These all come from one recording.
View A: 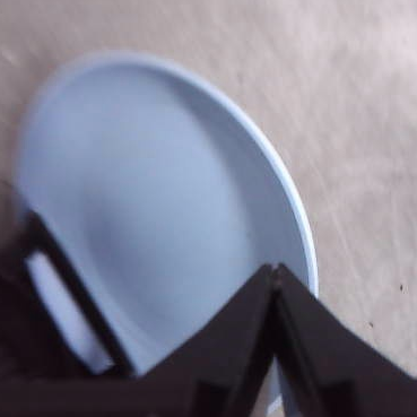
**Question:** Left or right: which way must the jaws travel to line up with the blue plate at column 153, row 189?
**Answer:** left

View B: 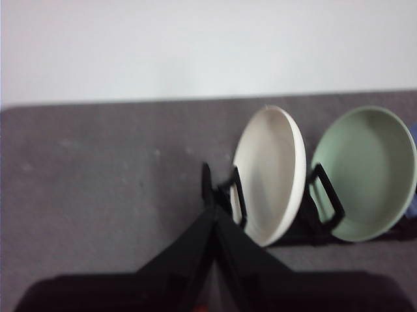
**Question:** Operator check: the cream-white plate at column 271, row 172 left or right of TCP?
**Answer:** right

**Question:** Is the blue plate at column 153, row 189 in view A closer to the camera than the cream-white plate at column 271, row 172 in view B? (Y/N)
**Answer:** Y

